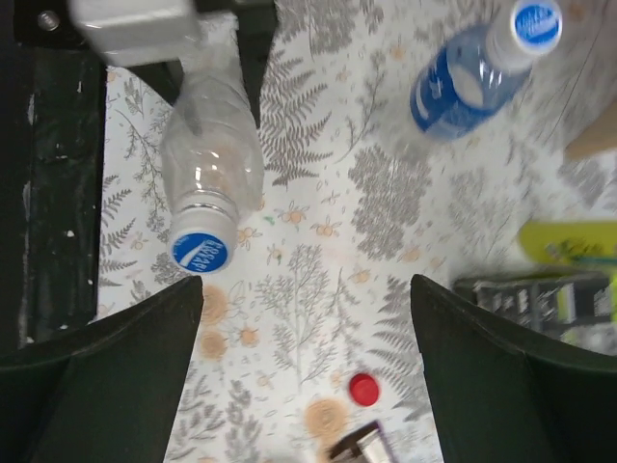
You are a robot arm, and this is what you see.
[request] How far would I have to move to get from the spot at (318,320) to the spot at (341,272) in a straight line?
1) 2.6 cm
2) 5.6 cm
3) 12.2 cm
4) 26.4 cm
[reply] 2
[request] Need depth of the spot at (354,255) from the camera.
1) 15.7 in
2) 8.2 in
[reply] 1
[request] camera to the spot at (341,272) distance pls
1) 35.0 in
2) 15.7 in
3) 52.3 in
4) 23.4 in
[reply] 2
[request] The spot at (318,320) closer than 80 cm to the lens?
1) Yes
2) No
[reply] 1
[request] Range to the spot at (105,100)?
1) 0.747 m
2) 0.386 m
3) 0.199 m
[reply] 2
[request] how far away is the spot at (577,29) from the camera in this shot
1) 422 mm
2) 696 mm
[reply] 1
